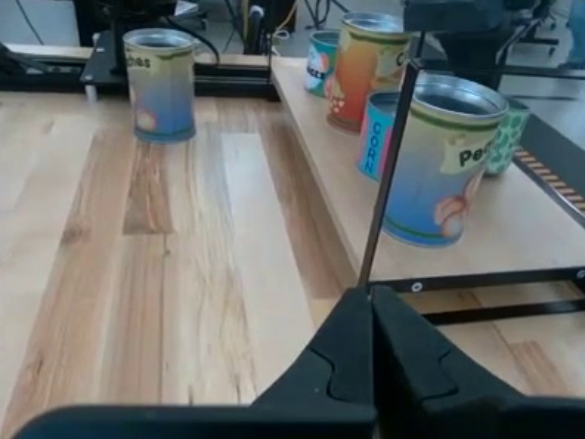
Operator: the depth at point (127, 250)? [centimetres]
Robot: About 37.1 cm.
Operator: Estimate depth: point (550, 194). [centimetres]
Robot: About 42.2 cm.
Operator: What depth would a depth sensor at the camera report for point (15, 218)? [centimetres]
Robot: About 39.1 cm.
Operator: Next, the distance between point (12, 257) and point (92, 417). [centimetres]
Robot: About 36.8 cm.
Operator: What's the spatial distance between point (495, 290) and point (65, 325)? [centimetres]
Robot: About 30.6 cm.
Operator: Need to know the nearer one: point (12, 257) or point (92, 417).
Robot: Point (92, 417).
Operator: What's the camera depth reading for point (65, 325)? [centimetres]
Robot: About 30.5 cm.
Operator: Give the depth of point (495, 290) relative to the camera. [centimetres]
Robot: About 36.2 cm.
